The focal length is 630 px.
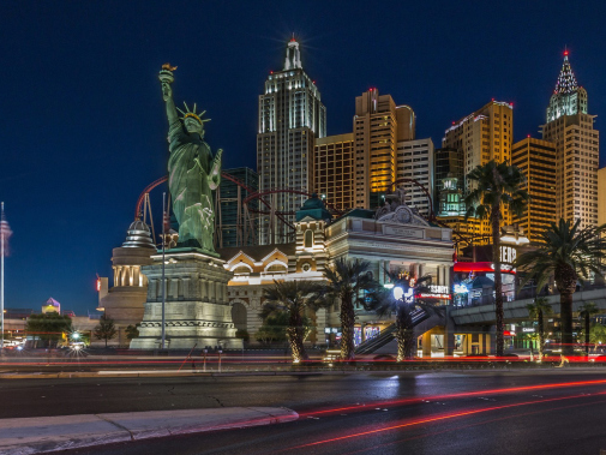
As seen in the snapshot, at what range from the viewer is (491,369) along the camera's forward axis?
33.3 m

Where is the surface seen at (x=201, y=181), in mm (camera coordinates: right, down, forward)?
(-10511, -4702, 64589)

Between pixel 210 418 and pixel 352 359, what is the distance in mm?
24709

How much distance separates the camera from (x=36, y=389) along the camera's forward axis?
819 inches

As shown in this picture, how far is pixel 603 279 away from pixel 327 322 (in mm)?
37779

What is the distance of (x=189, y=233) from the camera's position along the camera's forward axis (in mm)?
64911

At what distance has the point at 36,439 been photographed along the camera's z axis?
1106 cm

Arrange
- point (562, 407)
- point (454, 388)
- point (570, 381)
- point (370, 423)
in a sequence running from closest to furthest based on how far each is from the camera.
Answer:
point (370, 423), point (562, 407), point (454, 388), point (570, 381)

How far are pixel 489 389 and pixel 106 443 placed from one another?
14.7 metres

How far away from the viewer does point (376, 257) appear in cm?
7941

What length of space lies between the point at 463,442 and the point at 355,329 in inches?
2219

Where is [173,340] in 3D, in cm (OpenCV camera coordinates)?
(-1228, 1068, 5996)

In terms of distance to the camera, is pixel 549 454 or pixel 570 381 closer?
pixel 549 454

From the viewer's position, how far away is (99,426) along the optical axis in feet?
41.0

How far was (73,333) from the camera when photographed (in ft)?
217

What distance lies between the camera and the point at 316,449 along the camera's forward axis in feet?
36.2

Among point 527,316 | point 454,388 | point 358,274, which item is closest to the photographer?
point 454,388

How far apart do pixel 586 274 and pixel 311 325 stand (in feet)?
125

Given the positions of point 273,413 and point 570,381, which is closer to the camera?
point 273,413

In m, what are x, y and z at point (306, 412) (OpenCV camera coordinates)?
(0.09, 4.56, 15.69)

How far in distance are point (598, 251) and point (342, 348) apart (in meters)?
18.5

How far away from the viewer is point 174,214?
217 feet
